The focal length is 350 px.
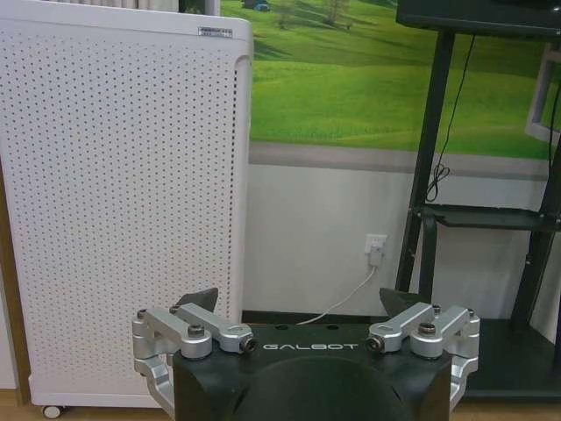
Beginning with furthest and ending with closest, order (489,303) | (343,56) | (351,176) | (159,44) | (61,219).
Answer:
(489,303)
(351,176)
(343,56)
(61,219)
(159,44)

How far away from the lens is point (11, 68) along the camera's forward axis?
0.72 m

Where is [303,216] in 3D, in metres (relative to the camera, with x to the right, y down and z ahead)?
(0.086, 0.003, 1.376)

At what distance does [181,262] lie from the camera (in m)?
0.85

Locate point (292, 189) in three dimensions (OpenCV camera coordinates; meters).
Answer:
(0.040, -0.099, 1.346)

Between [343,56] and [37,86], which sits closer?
[37,86]

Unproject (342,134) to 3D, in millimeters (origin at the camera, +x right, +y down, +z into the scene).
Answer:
(226, -303, 1293)

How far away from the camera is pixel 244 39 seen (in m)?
0.73

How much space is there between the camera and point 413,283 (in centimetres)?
145.6

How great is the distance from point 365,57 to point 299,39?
24.3 centimetres

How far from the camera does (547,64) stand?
1243 mm

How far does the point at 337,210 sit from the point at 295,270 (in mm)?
306

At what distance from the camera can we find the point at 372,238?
4.603 feet

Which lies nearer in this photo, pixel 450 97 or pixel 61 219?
pixel 61 219

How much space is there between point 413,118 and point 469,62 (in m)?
0.27

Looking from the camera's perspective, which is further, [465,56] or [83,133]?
[465,56]

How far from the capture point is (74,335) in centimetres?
89.8

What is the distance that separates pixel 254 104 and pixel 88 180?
0.66 metres

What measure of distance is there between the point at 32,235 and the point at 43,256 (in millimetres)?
57

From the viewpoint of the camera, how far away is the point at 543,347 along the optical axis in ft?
4.30

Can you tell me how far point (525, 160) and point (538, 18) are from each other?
0.55 m

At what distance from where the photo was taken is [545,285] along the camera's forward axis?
4.558 feet

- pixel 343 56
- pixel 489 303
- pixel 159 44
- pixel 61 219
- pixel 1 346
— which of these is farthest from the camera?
pixel 489 303
